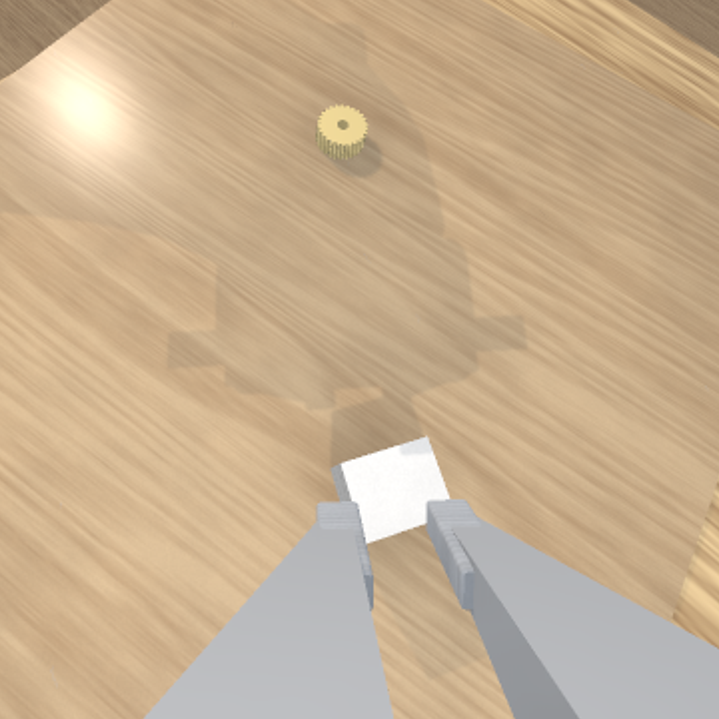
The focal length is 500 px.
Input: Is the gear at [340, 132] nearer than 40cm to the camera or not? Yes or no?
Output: yes
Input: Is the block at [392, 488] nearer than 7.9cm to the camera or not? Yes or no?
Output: no
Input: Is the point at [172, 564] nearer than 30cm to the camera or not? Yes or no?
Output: yes
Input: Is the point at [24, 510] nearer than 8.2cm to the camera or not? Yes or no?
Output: no
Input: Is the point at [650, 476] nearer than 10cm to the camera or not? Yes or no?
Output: no
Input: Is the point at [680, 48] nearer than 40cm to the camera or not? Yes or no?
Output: yes
